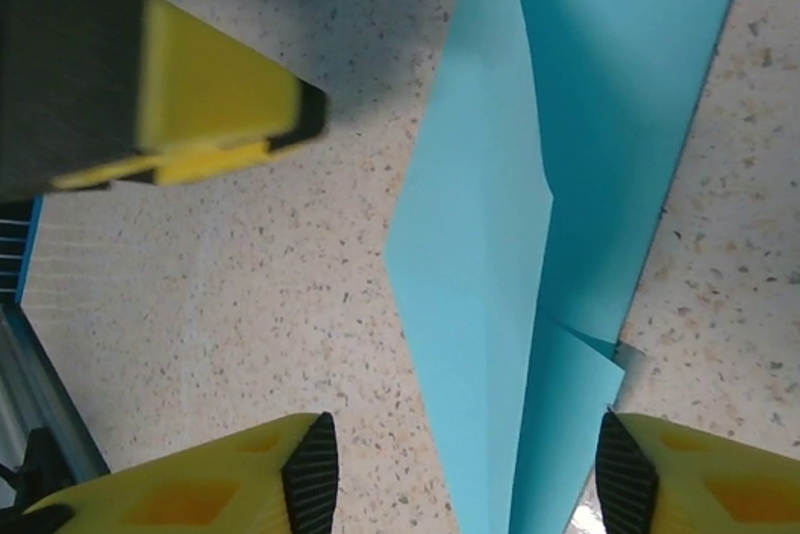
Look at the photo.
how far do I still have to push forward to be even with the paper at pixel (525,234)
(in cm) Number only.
7.5

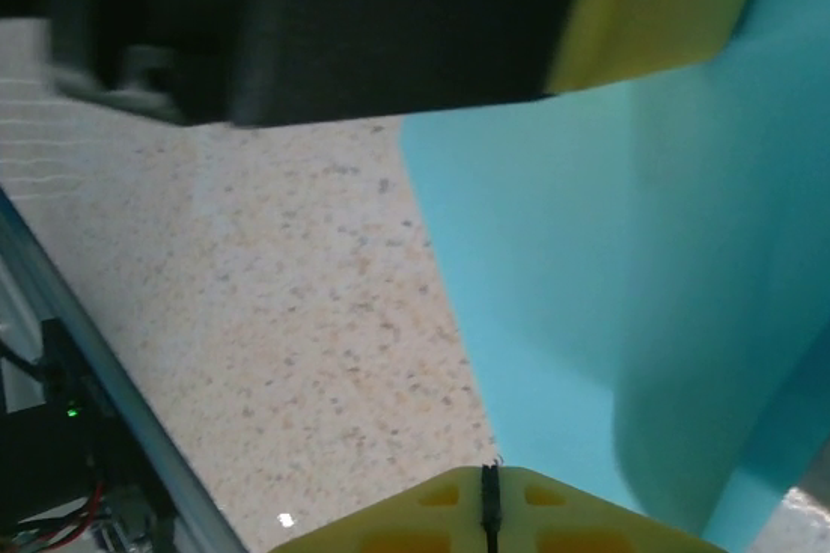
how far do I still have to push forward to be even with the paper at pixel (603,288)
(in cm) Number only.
3.3

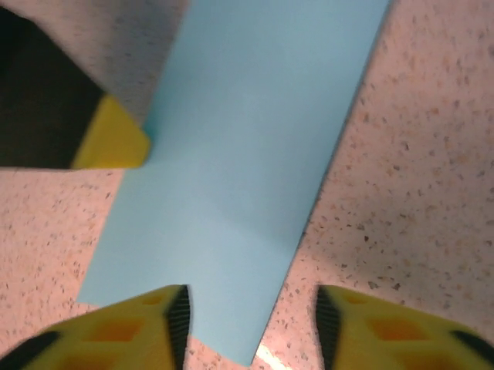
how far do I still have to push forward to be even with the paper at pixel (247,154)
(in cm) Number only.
8.9

